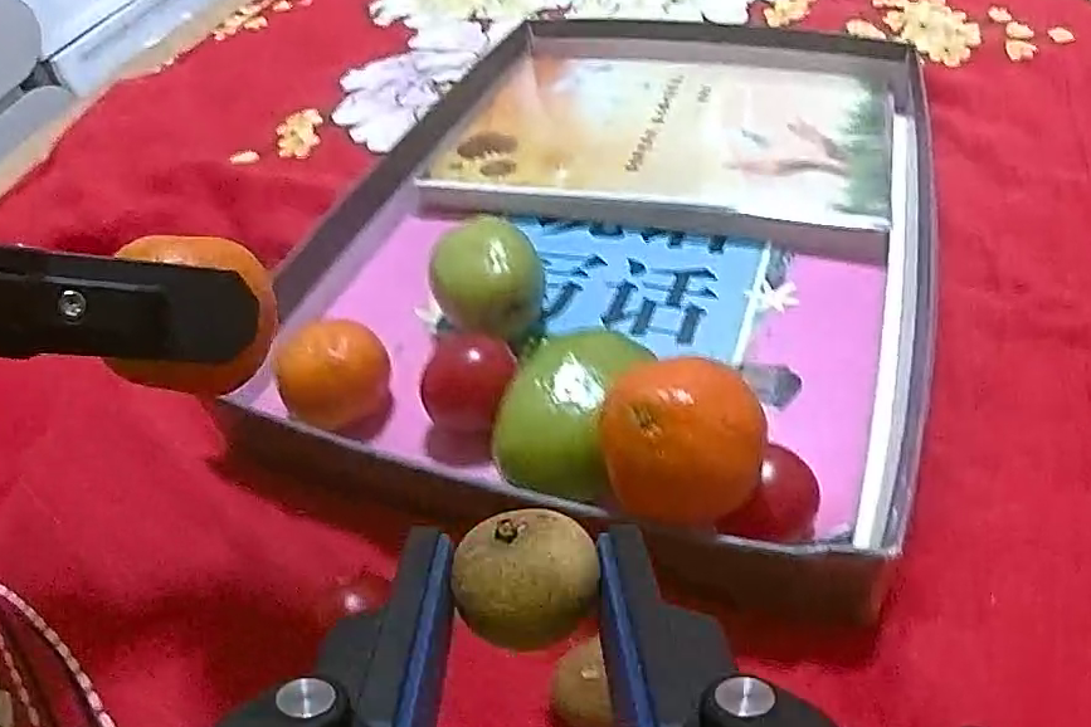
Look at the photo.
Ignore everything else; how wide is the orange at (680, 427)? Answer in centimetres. Somewhere near 3.8 centimetres.
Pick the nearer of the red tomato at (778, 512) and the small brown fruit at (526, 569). The small brown fruit is closest.
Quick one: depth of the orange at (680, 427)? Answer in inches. That's 6.5 inches.
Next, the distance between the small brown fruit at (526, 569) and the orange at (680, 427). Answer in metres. 0.067 metres or so.
